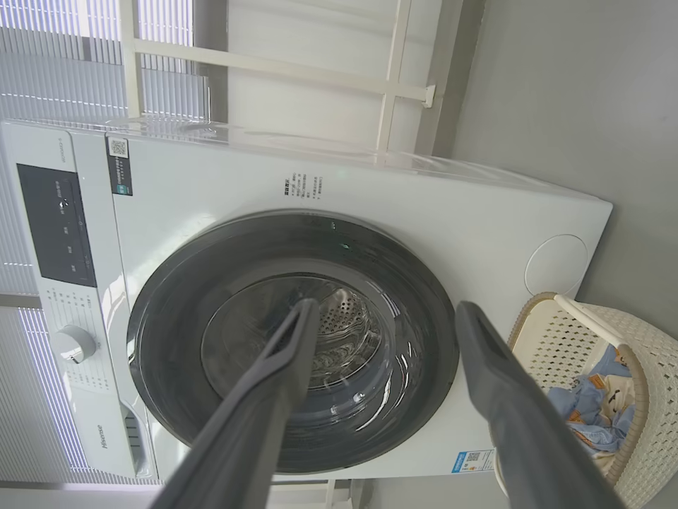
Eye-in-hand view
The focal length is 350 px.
[request] camera to the spot at pixel (135, 348) distance pls
I need it in cm. Number only.
[reply] 47.6
[request] The spot at pixel (656, 367) — depth? I need it in cm. Number only.
[reply] 30.8
[request] Distance of the spot at pixel (135, 348) relative to the spot at pixel (307, 420)? I need it in cm. Number only.
[reply] 28.1
[request] Compute the depth difference, the spot at pixel (307, 420) minus the spot at pixel (400, 244). I need it in cm. Number only.
[reply] 15.8
[request] I need the actual distance from the spot at pixel (257, 324) to the spot at pixel (400, 244), not the on-screen one. I need it in cm. Number only.
[reply] 26.3
[request] What's the straight distance from the spot at pixel (656, 367) over to the spot at pixel (123, 240)? I need it in cm. Number only.
[reply] 60.3
[request] What's the depth to the spot at pixel (123, 240)? I need it in cm. Number only.
[reply] 44.1
